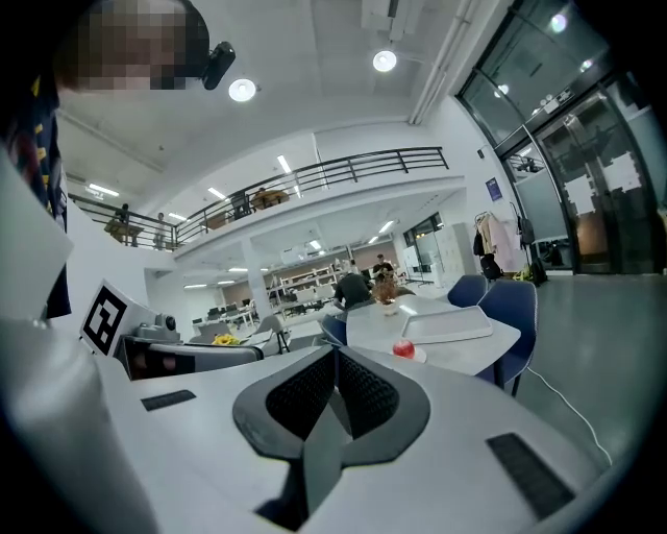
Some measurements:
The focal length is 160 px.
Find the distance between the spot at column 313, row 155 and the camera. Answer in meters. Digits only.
4.822
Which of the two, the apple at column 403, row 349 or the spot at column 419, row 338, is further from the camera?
spot at column 419, row 338
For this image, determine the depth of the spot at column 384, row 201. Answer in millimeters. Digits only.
3386
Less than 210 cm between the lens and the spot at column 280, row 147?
no
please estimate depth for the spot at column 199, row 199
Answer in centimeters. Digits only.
492.5
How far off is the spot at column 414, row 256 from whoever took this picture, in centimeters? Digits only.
581.2
